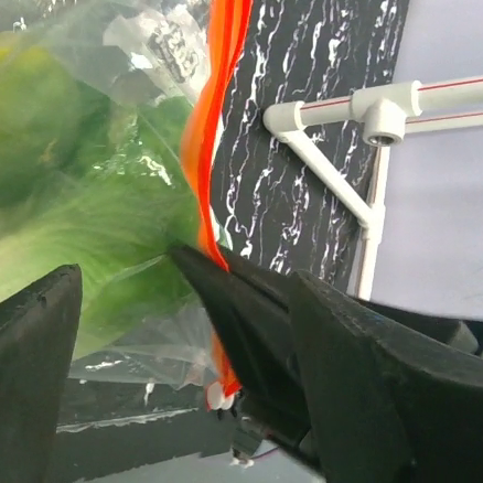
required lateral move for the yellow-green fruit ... Left
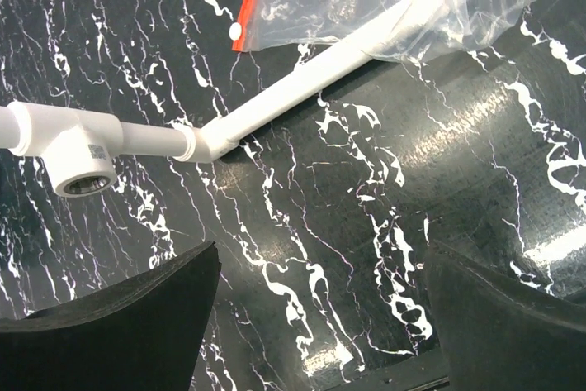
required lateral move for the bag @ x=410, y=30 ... Right
